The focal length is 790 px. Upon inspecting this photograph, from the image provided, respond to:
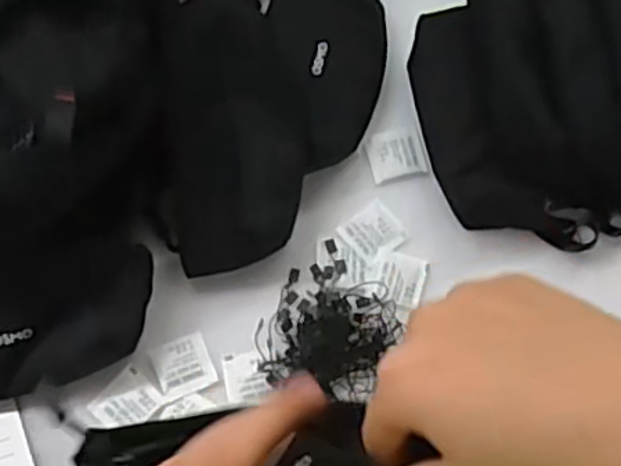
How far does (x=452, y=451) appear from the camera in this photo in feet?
0.811

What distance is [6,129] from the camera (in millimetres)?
495

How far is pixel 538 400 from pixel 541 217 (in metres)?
0.364

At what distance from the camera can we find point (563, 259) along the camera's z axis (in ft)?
1.888

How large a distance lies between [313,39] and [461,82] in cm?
11.6

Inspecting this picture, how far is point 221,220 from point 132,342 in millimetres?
106

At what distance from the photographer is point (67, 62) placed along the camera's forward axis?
1.605 ft

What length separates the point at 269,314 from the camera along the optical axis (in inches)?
22.84

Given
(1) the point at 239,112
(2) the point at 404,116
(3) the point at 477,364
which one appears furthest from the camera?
(2) the point at 404,116

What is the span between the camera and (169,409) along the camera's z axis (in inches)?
22.03

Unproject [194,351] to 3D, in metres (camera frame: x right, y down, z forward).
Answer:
(-0.083, 0.087, 0.574)

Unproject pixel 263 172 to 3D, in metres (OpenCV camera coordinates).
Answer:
(-0.032, -0.042, 0.568)

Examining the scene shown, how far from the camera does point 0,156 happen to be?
493mm

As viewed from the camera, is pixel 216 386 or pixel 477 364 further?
pixel 216 386

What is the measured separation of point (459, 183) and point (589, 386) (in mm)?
364

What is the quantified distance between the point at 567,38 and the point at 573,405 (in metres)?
0.395

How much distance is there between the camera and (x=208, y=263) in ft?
1.893

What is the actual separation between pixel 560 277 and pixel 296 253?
195mm

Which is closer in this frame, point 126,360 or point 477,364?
point 477,364

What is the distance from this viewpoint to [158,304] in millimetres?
587

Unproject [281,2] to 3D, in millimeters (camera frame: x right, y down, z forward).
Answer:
(-21, -176, 630)

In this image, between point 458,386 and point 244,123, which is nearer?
point 458,386

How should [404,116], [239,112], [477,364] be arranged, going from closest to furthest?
[477,364], [239,112], [404,116]
